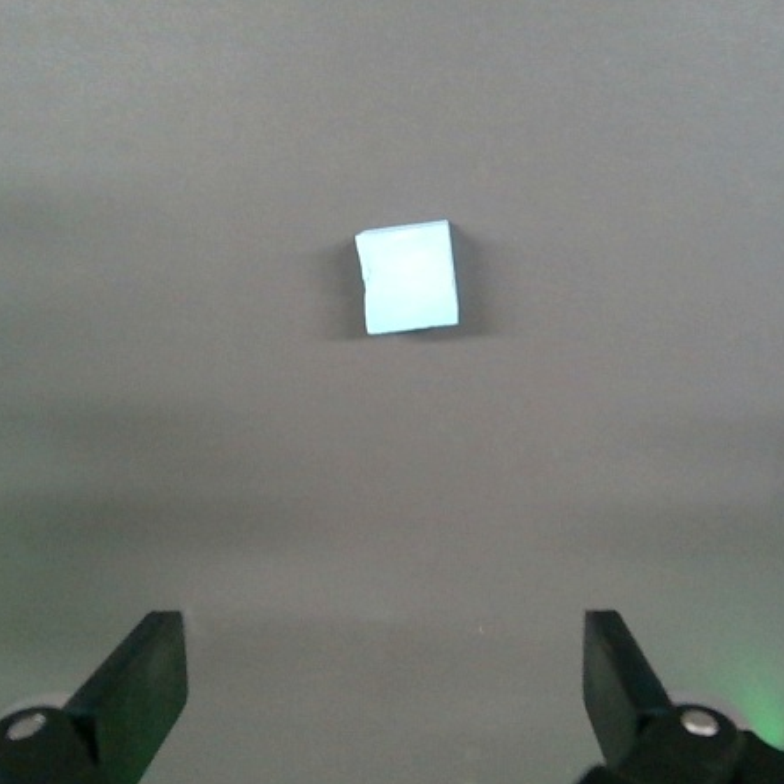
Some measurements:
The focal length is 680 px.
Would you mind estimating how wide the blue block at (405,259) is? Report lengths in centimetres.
5.7 centimetres
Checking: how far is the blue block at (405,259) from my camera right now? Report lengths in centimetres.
42.0 centimetres
